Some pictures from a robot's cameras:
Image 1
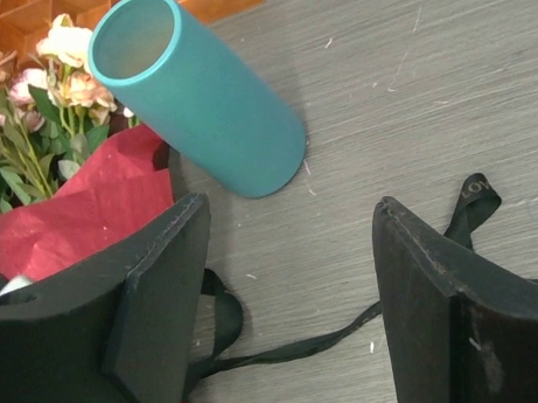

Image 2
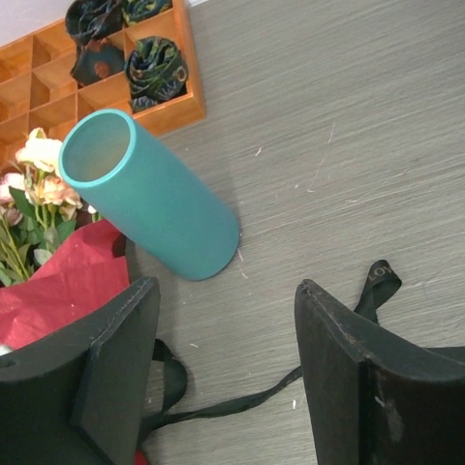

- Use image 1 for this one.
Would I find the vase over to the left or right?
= left
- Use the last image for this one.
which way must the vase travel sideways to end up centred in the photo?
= right
